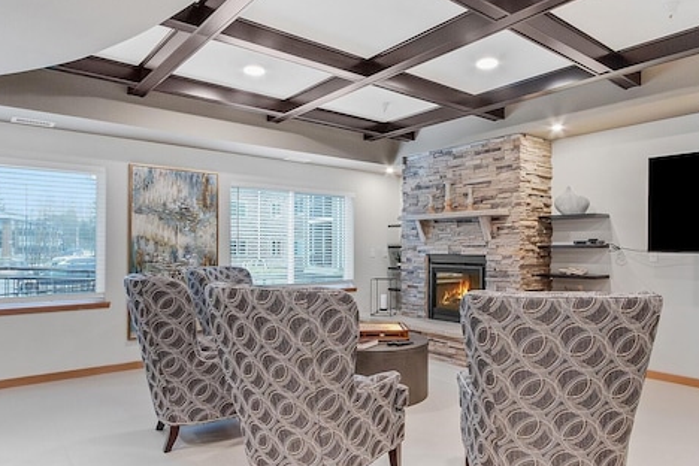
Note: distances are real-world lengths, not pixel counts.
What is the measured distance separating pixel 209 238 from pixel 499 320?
175 inches

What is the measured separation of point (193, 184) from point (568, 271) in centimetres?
422

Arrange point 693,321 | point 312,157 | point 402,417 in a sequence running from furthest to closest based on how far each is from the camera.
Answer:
point 312,157, point 693,321, point 402,417

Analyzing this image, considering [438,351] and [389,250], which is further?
[389,250]

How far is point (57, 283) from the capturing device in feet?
16.6

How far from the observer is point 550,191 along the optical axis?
548 centimetres

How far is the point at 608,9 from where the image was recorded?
3.00 m

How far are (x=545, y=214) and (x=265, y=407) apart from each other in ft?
13.9

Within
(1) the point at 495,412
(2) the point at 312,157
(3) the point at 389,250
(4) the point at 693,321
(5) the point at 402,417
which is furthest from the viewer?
(3) the point at 389,250

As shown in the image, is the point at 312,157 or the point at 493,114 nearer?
the point at 493,114

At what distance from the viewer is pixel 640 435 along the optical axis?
3143 mm

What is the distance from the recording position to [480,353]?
197 cm

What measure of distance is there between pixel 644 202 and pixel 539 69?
178 cm

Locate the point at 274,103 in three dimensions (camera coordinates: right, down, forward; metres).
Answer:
(-0.75, -1.31, 5.09)

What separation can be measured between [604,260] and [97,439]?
186 inches

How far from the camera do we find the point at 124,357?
526 cm

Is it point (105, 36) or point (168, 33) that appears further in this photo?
point (168, 33)

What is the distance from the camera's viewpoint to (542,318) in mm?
1839

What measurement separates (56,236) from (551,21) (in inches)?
189

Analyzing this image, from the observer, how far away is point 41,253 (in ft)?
16.3

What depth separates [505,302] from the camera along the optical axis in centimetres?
187

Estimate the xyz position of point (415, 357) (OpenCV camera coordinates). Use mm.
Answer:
(528, 978, 3809)

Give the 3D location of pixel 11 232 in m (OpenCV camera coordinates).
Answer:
(-3.12, 0.00, 4.82)
